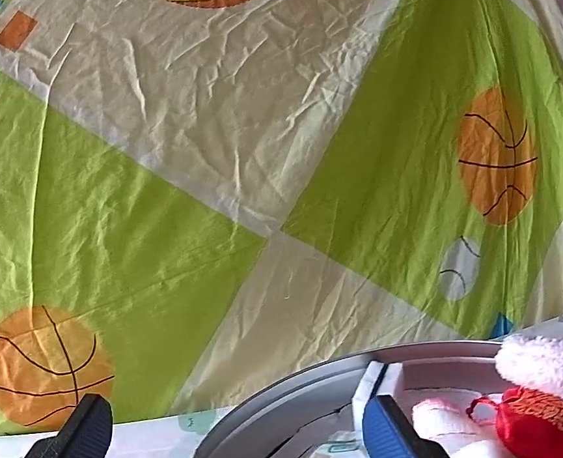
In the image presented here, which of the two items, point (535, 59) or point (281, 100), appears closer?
point (281, 100)

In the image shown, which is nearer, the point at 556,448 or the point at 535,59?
the point at 556,448

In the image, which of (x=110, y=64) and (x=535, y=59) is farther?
(x=535, y=59)

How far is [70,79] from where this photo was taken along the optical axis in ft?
1.04

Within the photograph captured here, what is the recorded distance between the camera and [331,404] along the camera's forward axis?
312 millimetres

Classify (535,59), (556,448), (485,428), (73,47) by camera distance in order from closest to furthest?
(556,448) < (485,428) < (73,47) < (535,59)

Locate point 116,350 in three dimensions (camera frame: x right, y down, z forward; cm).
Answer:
(-15.6, 11.2, 34.4)

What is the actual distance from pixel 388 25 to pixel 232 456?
1.404 feet

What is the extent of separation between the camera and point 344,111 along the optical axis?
14.64 inches

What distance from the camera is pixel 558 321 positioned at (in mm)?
434

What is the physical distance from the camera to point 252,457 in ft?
0.86

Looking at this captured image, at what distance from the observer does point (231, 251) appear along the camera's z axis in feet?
1.19

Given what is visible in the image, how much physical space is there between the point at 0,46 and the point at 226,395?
438 mm

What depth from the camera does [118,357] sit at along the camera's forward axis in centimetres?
34.6

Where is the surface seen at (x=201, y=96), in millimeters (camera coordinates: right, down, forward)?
(-69, -122, 345)

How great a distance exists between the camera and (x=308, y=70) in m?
0.37

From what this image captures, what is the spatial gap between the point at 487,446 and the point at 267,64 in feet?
1.14

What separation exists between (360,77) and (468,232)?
8.18 inches

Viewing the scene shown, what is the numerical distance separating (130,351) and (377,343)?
260mm

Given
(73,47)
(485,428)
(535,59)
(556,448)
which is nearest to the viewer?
(556,448)

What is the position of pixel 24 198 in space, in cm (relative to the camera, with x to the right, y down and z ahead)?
(-23.1, -3.6, 31.1)

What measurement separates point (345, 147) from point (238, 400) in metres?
0.28

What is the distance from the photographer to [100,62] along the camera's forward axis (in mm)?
324
